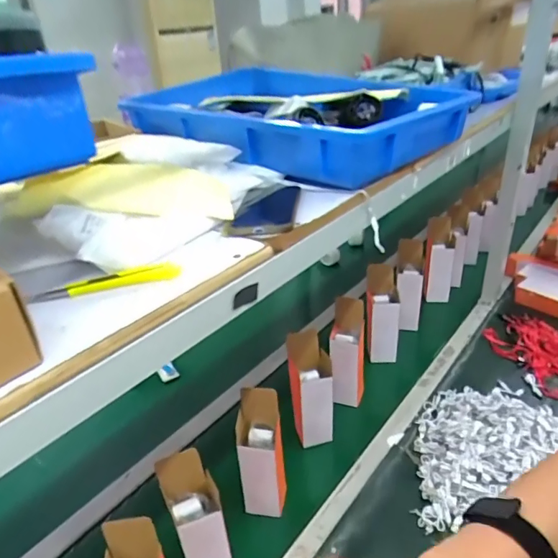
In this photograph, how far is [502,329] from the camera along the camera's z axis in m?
1.159

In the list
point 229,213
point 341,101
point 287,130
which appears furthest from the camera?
point 341,101

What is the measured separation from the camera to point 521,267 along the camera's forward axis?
128.7 cm

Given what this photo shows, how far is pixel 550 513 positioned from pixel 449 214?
1034 millimetres

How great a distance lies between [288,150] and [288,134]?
0.091 ft

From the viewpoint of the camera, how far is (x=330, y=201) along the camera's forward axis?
0.640 metres

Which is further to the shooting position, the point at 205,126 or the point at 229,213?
the point at 205,126

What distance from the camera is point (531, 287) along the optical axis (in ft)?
4.070

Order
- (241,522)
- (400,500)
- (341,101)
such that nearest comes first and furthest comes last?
(341,101)
(400,500)
(241,522)

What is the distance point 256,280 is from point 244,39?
3.084ft

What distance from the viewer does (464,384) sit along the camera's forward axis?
1019 millimetres

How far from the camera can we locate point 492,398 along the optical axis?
3.079 feet

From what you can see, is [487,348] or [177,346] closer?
[177,346]

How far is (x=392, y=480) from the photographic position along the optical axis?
0.838 m

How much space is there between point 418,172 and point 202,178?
1.091ft

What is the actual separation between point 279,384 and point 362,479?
1.138ft

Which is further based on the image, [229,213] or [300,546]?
[300,546]

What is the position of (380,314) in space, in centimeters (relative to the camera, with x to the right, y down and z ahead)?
(23.9, 8.4, 108.4)

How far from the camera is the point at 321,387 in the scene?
845mm

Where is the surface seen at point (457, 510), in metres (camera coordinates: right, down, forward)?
(0.298, 0.386, 0.764)

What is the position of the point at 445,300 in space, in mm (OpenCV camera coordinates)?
(493, 65, 1358)

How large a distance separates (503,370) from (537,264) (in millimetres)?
404

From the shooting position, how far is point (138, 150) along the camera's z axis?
625 millimetres
